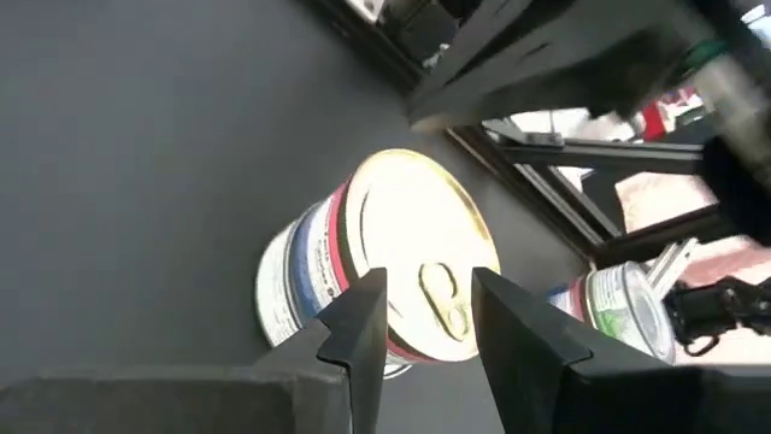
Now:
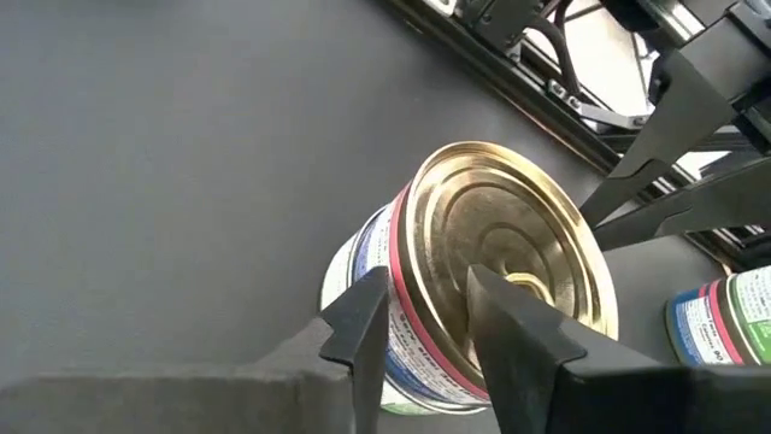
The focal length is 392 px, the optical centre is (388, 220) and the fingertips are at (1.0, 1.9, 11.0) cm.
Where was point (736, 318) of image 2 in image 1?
[590, 308]
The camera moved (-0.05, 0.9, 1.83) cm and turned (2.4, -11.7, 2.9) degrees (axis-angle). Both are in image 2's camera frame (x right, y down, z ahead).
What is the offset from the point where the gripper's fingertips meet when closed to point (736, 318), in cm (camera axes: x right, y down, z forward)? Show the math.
Match in image 1: (590, 308)
Lens distortion: small, but the parallax is too slight for a reliable depth
Estimated depth ≈ 25.2 cm
Right of the camera ≈ 22.7 cm
Down from the camera ≈ 6.4 cm
From the fingertips = (right, down, depth) - fingertips = (22.7, 6.4, 25.2) - (1.0, 1.9, 11.0) = (21.7, 4.5, 14.2) cm
Between the fingers? no
